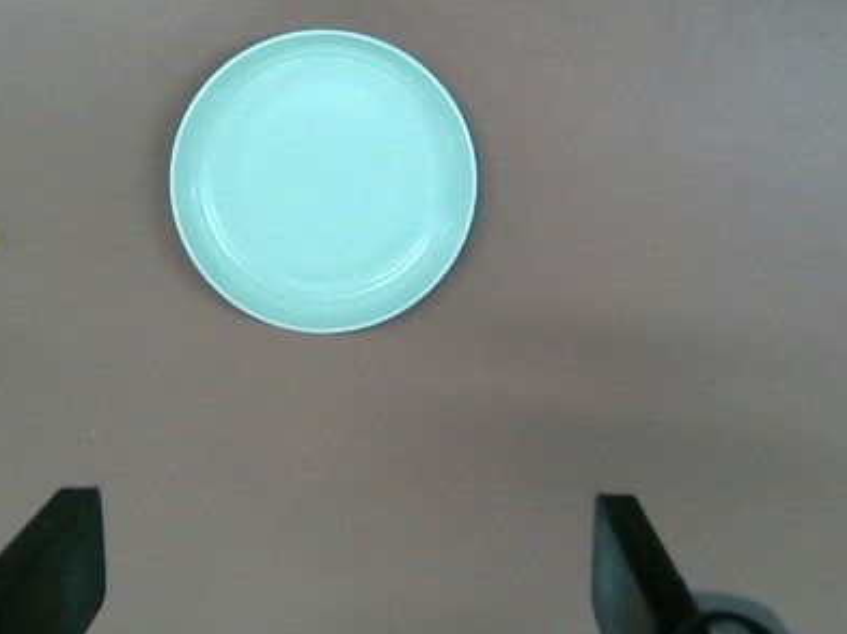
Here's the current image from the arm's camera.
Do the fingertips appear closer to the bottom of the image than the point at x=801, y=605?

No.

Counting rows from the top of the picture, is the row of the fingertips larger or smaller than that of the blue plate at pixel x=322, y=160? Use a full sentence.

The row number is larger for the fingertips.

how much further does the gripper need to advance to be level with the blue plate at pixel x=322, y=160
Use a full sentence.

Along where the gripper points, the separation between its tips and the blue plate at pixel x=322, y=160 is 0.406 metres.

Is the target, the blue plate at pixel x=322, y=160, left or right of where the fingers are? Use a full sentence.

To bring the tool in line with the blue plate at pixel x=322, y=160, nudge it left.

